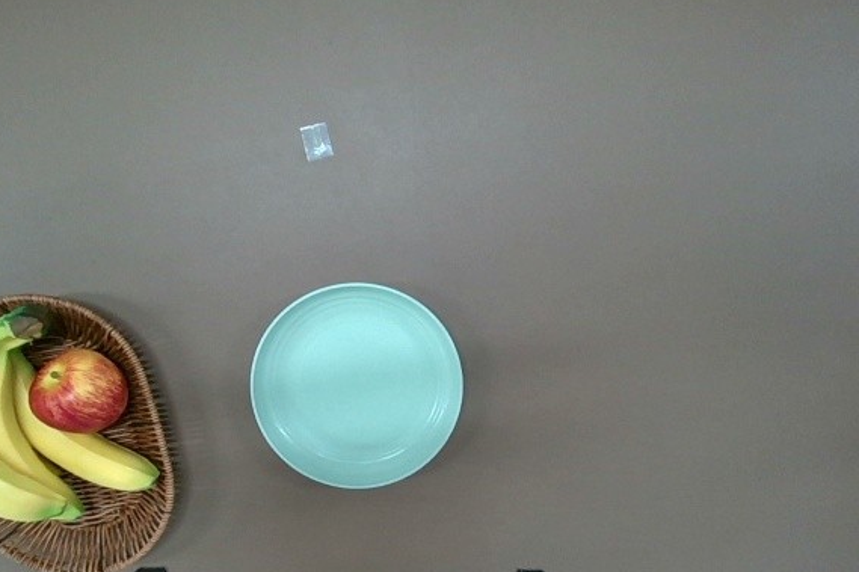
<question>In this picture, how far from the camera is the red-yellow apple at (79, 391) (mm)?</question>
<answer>495 millimeters</answer>
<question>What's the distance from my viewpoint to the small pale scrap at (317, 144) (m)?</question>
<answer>0.525 meters</answer>
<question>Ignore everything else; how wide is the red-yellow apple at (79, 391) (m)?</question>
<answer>0.072 meters</answer>
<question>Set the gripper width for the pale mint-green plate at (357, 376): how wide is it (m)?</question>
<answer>0.198 meters</answer>
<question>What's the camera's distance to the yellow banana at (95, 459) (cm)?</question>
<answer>53.0 centimeters</answer>
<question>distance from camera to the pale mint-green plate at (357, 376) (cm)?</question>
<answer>56.7 centimeters</answer>
